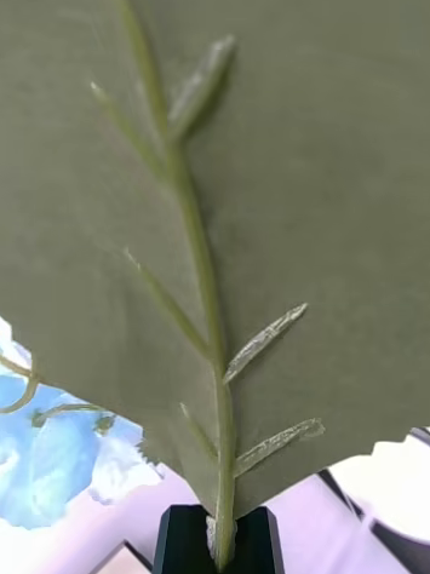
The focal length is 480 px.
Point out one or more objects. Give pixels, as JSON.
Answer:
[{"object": "blue flower", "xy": [43, 464]}]

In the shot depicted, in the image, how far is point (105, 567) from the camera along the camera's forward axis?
144.2cm

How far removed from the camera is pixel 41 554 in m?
1.432

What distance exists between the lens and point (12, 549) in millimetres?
1405

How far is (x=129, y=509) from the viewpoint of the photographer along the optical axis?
157.1 centimetres
